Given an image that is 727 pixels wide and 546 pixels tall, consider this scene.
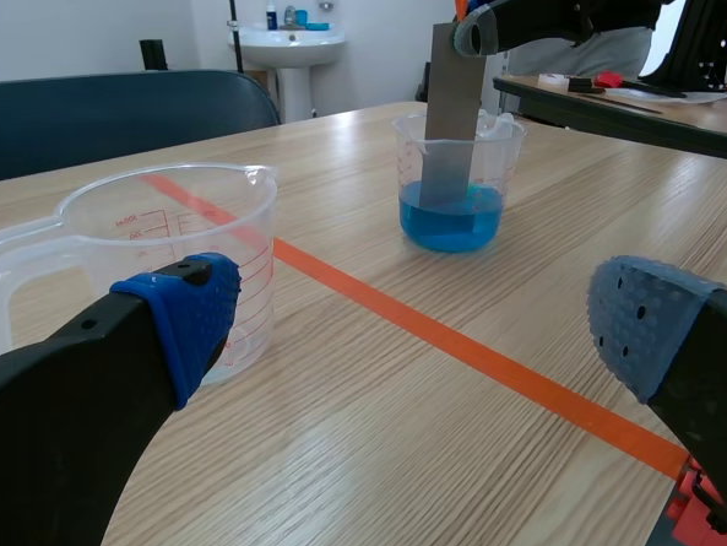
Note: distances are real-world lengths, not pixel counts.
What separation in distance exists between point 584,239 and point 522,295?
0.372 ft

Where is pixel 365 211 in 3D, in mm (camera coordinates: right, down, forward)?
(2, -54, 430)

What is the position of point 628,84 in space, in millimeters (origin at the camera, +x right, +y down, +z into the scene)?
(684, -489, 1238)

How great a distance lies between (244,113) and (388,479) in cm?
65.9

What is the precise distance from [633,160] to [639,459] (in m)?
0.50

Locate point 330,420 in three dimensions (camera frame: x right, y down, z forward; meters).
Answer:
(-0.015, 0.066, 0.213)

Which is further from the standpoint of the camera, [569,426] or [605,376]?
[605,376]

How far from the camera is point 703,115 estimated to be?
934 mm

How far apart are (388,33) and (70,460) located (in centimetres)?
279.0

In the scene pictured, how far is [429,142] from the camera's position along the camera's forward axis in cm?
31.2

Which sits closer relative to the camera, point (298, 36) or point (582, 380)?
point (582, 380)

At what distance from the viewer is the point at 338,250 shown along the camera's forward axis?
14.16 inches

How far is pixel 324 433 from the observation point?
0.21 meters

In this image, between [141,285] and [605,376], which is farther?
[605,376]

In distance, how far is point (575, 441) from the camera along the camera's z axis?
204mm

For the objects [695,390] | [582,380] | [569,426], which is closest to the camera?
[695,390]

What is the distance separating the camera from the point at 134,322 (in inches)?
3.16

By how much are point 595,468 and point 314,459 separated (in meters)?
0.11

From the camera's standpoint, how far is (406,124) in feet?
1.15

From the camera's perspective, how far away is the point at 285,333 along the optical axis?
0.27m

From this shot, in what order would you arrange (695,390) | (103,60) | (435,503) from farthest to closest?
(103,60)
(435,503)
(695,390)

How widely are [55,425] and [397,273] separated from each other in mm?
276

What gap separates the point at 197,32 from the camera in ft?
6.22
